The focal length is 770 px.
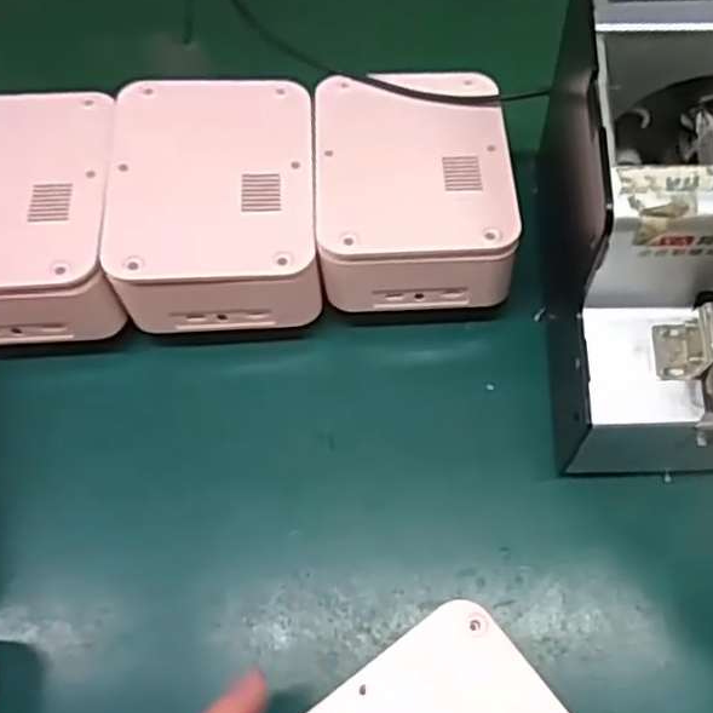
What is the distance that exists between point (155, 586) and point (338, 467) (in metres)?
0.105

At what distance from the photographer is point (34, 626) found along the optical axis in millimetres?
379

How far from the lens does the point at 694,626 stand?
1.139 ft

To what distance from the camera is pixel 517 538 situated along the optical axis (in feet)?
1.221

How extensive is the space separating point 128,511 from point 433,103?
0.263 meters

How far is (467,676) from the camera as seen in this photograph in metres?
0.302

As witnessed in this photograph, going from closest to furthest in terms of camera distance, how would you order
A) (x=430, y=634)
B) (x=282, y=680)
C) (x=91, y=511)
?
(x=430, y=634), (x=282, y=680), (x=91, y=511)

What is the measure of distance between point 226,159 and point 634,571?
11.41 inches

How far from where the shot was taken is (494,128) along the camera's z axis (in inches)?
16.27

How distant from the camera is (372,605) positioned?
367 millimetres

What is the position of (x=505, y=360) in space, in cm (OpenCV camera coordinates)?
(8.2, 0.4, 41.0)

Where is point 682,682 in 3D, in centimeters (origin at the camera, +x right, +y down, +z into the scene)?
(15.8, 15.8, 34.0)

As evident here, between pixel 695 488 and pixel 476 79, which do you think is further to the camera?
pixel 476 79

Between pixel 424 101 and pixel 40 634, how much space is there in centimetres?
32.9

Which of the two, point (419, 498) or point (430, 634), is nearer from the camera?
point (430, 634)

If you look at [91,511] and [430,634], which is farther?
[91,511]

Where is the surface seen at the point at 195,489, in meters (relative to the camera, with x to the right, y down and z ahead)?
(-0.078, 0.070, 0.400)

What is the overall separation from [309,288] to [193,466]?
0.108m

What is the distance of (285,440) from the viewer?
407mm

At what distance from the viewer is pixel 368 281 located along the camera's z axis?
391 millimetres

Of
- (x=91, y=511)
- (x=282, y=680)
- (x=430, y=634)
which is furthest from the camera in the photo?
(x=91, y=511)

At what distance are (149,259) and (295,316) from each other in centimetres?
7.4

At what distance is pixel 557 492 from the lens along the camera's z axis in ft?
1.247
